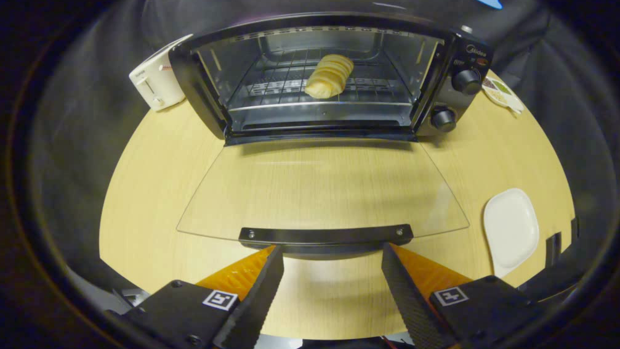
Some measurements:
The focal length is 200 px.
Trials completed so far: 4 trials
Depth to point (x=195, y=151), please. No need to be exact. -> 0.30 meters
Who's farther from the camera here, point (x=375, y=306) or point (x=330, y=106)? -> Point (x=330, y=106)
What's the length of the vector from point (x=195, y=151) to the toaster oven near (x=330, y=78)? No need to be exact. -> 0.25 meters
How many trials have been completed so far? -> Four trials have been completed so far.
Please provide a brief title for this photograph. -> Robotic gripper facing a countertop appliance
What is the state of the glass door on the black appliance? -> Open
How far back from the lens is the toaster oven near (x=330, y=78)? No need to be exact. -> 0.21 meters
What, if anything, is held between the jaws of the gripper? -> Nothing
